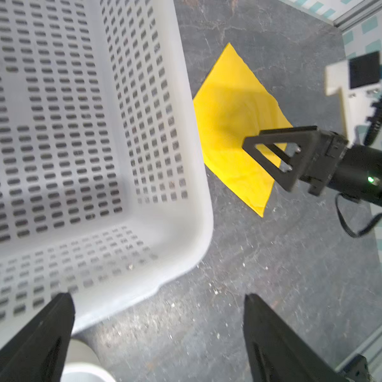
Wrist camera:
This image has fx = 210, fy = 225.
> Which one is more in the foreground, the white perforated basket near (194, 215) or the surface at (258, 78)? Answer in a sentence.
The white perforated basket near (194, 215) is closer to the camera.
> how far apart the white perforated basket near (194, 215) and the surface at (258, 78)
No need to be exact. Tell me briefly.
Looks like 335 mm.
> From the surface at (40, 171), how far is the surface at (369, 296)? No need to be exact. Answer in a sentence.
The distance is about 721 mm.
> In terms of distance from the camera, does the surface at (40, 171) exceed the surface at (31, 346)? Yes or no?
yes
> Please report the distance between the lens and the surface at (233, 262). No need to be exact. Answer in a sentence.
The surface at (233, 262) sits about 342 mm away.
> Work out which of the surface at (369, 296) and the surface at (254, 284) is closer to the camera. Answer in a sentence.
The surface at (254, 284) is nearer the lens.
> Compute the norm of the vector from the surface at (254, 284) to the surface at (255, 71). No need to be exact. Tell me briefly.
About 348 mm.
